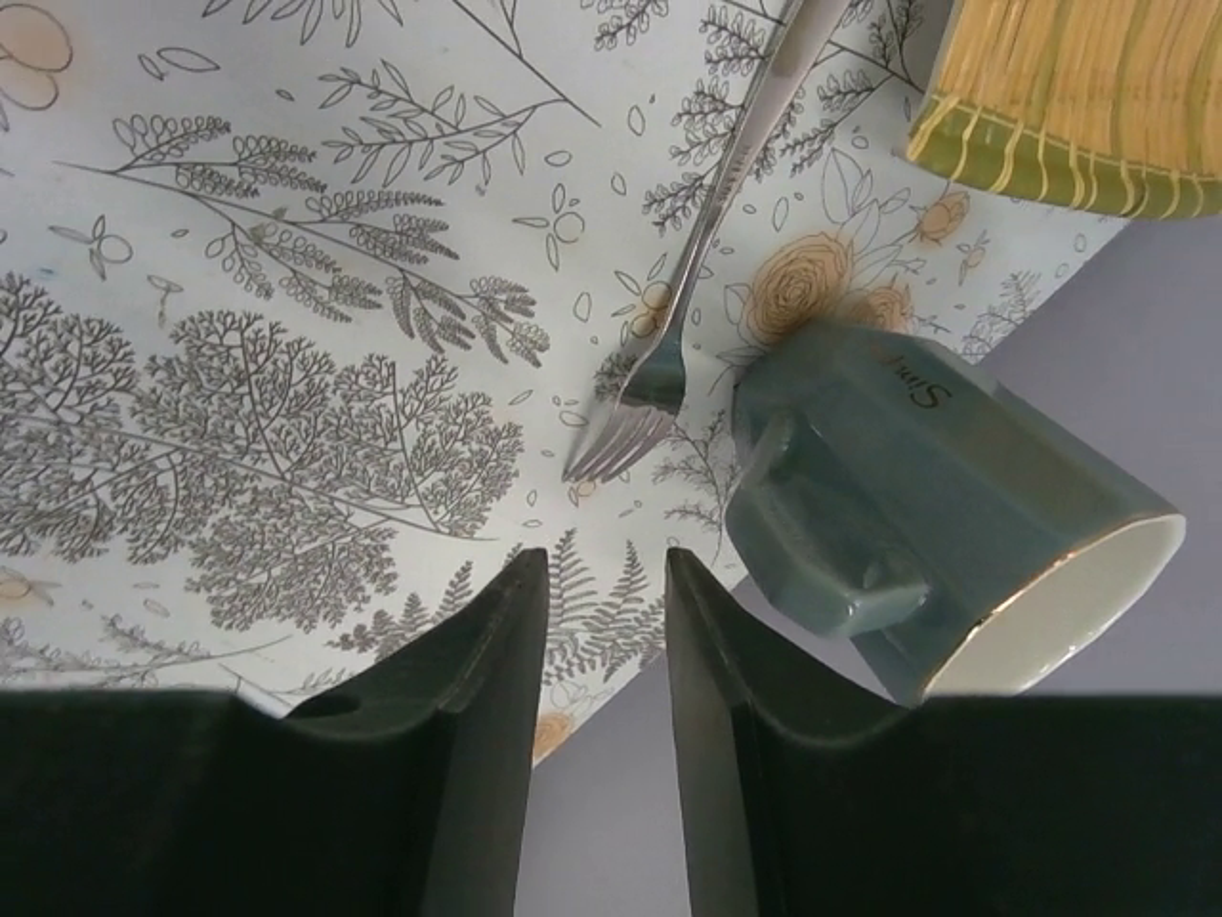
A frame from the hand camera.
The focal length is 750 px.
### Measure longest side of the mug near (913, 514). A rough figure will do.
about 5 in

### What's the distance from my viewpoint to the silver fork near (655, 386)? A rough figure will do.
about 9 in

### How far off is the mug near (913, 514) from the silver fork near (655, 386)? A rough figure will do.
about 3 in

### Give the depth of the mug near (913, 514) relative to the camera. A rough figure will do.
about 7 in

